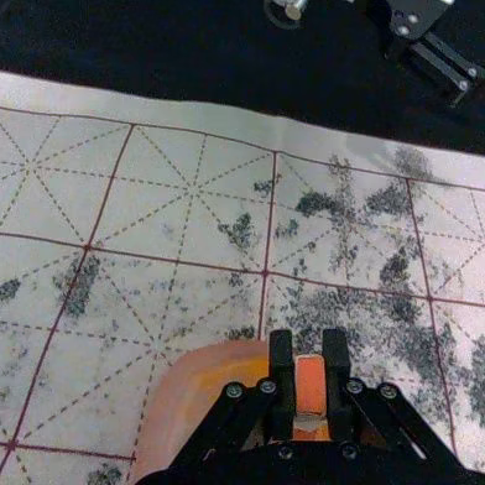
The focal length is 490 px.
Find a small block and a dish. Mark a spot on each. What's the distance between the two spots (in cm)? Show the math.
Small block: at (312, 390), depth: about 15.0 cm
Dish: at (178, 390), depth: about 21.6 cm
Difference across the image: about 6.2 cm
Depth difference = 21.6 - 15.0 = 6.6 cm
Total distance = sqrt(difference across the image^2 + depth difference^2) = sqrt(6.2^2 + 6.6^2) = 9.1 cm
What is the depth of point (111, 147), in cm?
31.7
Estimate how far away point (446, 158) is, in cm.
37.9
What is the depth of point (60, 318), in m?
0.237
